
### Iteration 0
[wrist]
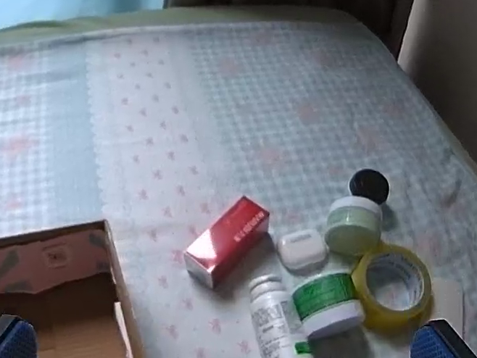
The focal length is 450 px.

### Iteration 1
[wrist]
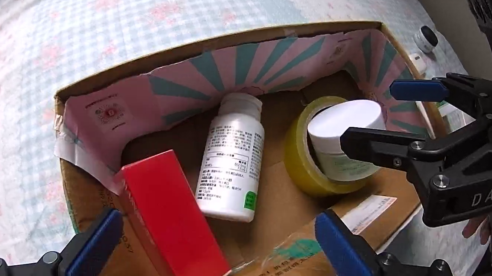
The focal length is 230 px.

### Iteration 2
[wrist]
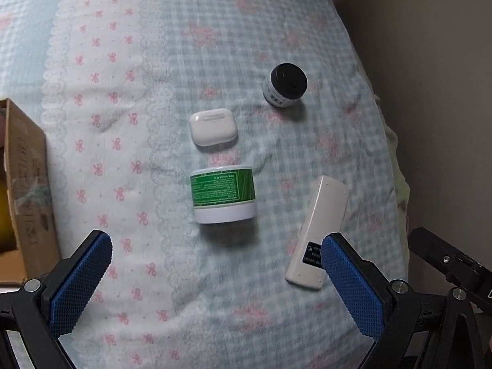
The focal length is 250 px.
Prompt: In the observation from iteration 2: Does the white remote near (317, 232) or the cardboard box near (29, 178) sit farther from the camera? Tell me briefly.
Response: The white remote lies farther out.

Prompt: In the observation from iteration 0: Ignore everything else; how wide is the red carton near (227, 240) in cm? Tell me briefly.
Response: 5.6 cm

